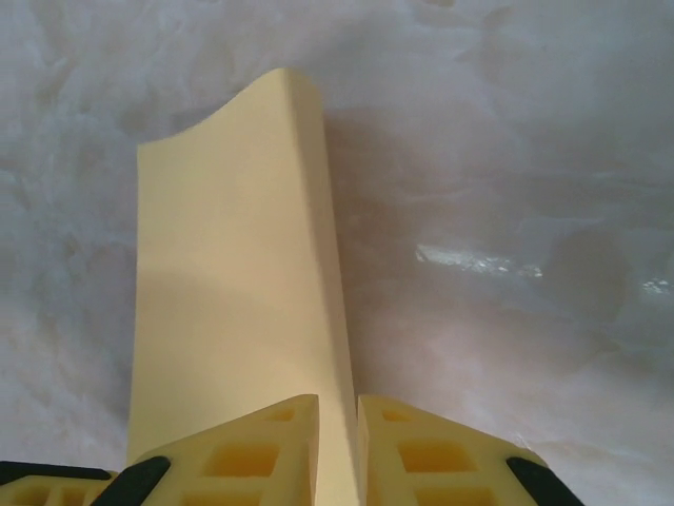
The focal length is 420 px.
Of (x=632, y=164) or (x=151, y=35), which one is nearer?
(x=632, y=164)

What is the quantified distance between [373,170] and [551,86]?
0.06 metres

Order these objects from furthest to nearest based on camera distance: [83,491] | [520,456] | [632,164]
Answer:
[83,491]
[632,164]
[520,456]

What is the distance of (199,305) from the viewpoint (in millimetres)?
173

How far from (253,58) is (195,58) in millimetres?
34

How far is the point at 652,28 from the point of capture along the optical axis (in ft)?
0.35

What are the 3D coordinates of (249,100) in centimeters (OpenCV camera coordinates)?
(-3.4, -6.0, 15.7)

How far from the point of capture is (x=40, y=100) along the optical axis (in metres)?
0.24

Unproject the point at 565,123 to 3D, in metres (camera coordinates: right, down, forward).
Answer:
(0.065, -0.038, 0.118)

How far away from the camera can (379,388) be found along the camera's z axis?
146mm

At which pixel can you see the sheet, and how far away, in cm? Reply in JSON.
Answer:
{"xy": [226, 306], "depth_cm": 16.5}

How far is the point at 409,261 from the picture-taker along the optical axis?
0.459ft

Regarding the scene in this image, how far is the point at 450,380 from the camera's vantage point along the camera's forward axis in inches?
5.27

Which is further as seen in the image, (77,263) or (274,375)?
(77,263)

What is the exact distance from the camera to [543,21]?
0.392 ft

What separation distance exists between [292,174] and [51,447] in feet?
0.77

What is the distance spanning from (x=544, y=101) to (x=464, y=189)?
0.03 meters

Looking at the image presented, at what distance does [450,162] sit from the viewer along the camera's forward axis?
13.3 centimetres
